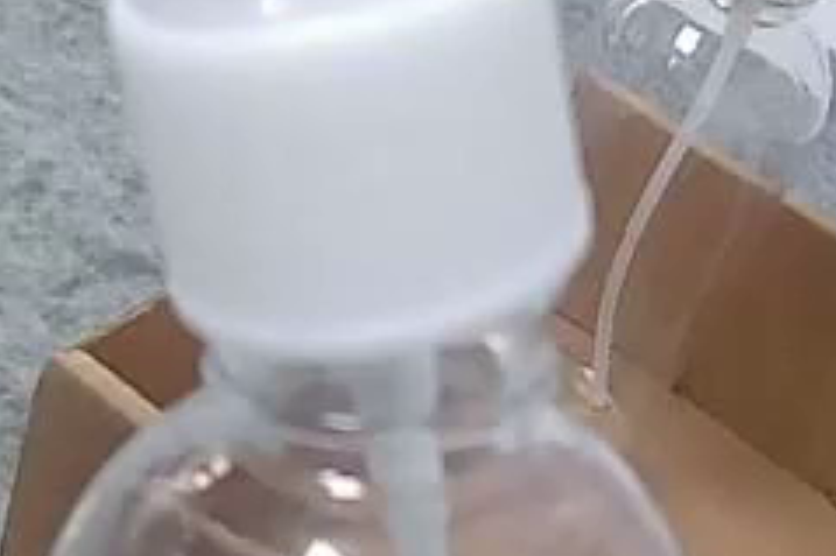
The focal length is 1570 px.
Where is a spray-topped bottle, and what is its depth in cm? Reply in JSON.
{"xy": [711, 43], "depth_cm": 26.0}
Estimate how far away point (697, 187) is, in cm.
27.7
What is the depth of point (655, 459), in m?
0.33
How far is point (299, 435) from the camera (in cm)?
9.1
